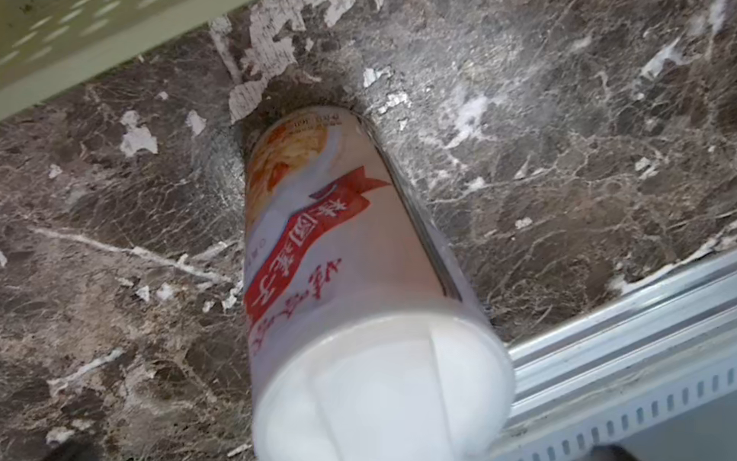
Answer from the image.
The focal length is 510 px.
Looking at the spot at pixel <123, 168> and the spot at pixel <200, 358>, the camera sits closer to the spot at pixel <123, 168>.
Looking at the spot at pixel <683, 232> and the spot at pixel <350, 317>, the camera sits closer to the spot at pixel <350, 317>.
Looking at the spot at pixel <257, 110> and the spot at pixel <379, 312>, the camera sits closer to the spot at pixel <379, 312>.
The camera is separated from the spot at pixel <150, 120> by 20 centimetres.
